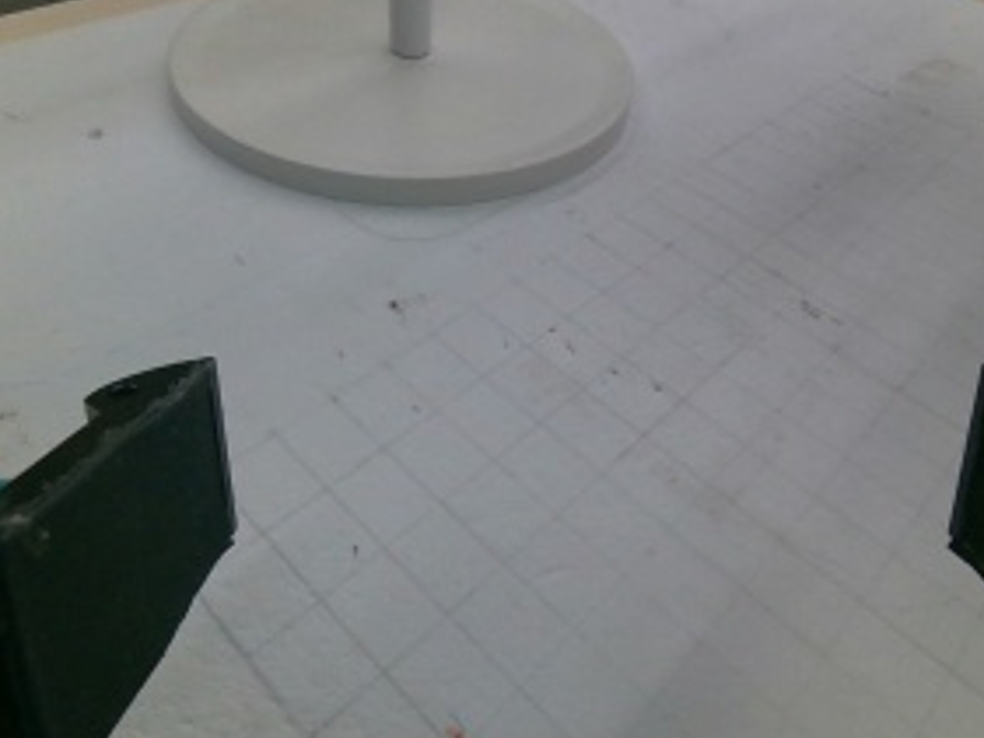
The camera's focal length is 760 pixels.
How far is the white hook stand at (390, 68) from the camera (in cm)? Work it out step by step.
Real span ≈ 20.3 cm
Edges: (169, 68), (628, 68)
Span in the image = 628 − 169 = 459 px
Depth = focal length × real span / span in the image = 760 × 20.3 / 459 = 33.6 cm
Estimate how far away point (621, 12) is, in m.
0.43
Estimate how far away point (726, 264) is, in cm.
28.4
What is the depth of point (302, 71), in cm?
32.8
